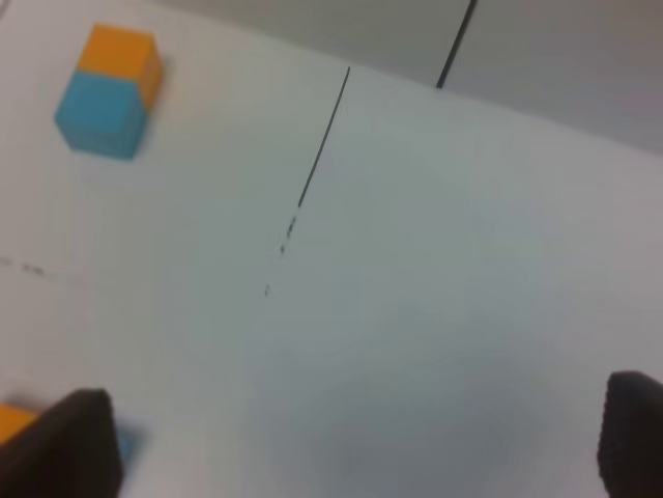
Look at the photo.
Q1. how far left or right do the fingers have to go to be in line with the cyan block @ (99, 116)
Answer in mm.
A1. From here, 139 mm left.

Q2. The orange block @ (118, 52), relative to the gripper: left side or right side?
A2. My answer: left.

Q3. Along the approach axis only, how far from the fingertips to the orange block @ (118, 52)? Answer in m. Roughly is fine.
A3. It's 0.34 m.

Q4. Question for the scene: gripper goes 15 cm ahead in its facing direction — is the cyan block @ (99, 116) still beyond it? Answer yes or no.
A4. yes

